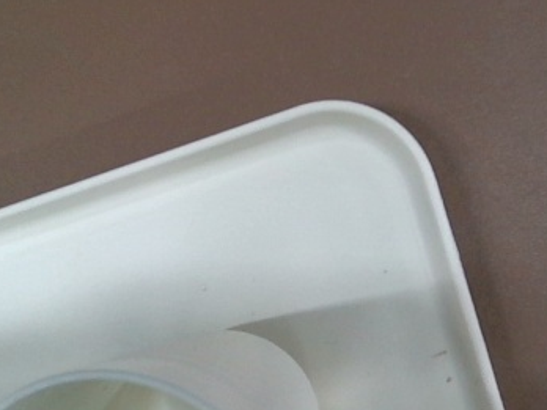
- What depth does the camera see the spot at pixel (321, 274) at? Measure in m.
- 0.195 m.
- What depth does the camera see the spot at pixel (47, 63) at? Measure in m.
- 0.233 m.
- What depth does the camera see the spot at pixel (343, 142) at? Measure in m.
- 0.194 m.
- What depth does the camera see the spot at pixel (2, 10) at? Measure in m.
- 0.240 m.
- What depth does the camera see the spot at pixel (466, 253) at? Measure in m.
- 0.187 m.
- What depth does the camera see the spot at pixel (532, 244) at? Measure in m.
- 0.181 m.
